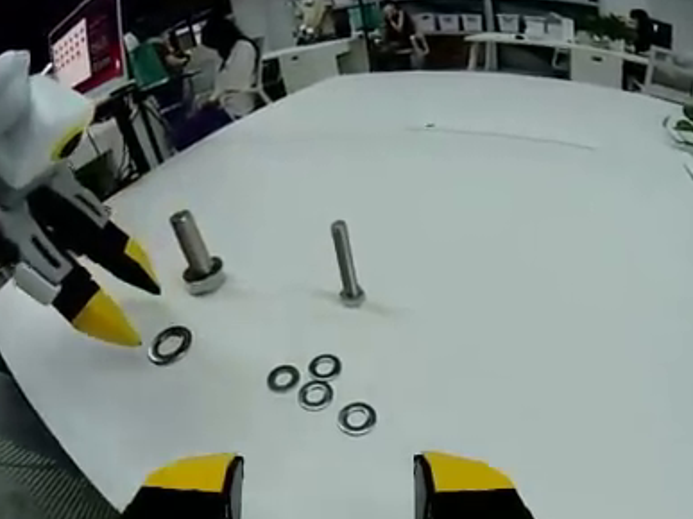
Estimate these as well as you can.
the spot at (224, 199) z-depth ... 44.9 cm
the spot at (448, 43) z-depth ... 423.6 cm
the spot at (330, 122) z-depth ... 64.8 cm
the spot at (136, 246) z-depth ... 25.8 cm
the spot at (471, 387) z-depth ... 18.8 cm
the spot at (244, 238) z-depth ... 35.8 cm
